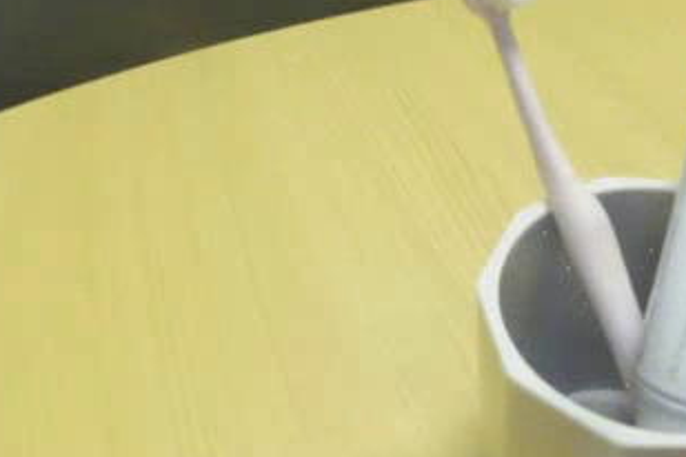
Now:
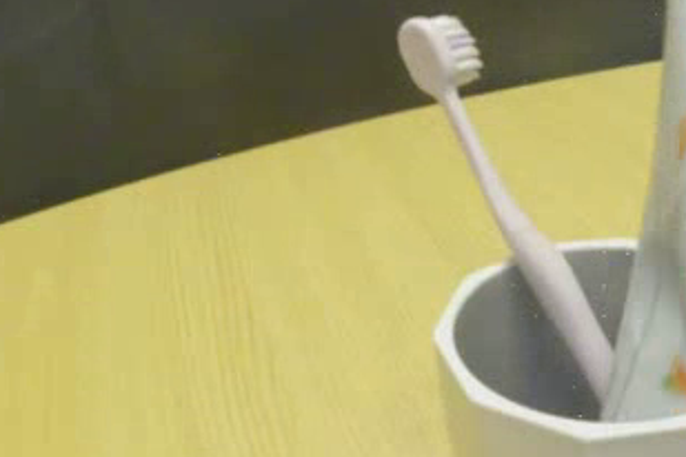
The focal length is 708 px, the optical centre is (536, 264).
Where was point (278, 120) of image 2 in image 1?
[387, 1]
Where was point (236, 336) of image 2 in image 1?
[425, 240]
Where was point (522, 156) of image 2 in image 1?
[679, 59]
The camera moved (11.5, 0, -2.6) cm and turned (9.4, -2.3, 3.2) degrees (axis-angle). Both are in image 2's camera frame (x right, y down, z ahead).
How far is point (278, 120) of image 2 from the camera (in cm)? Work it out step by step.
Same point in image 1: (387, 1)
Lens distortion: too large to triangulate
Depth ≈ 56.5 cm
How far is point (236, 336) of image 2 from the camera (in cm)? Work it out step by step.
Same point in image 1: (425, 240)
Lens distortion: too large to triangulate
Depth ≈ 33.2 cm
